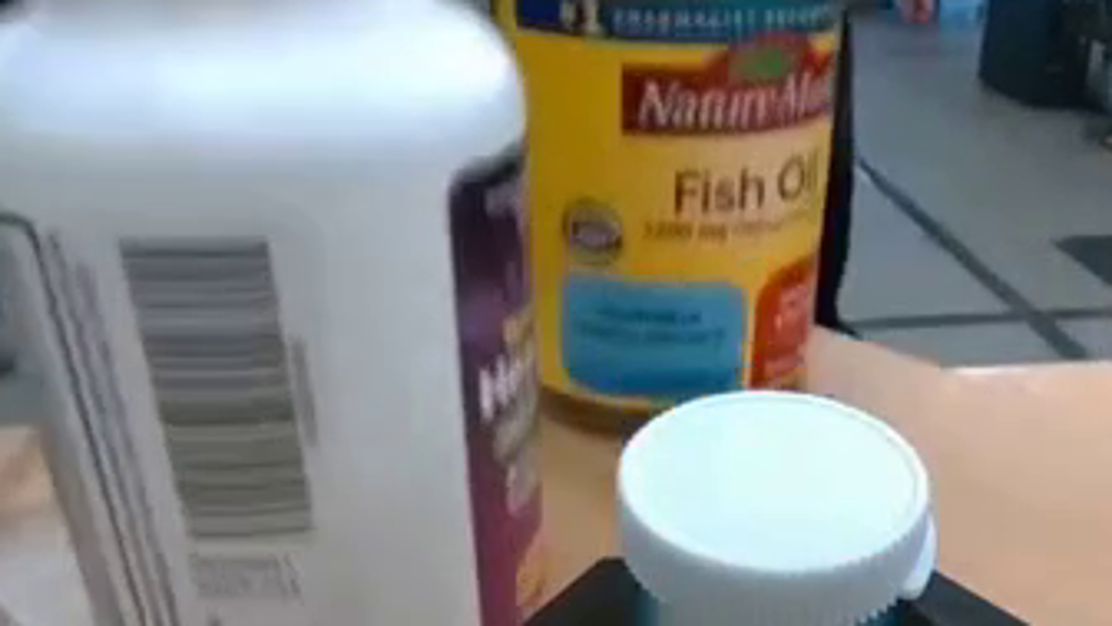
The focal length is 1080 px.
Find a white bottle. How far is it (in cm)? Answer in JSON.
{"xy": [236, 107], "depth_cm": 10.5}
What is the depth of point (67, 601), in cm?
18.7
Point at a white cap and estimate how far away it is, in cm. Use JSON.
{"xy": [776, 501], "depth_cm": 9.5}
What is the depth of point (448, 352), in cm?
12.6
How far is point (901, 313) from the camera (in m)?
2.73
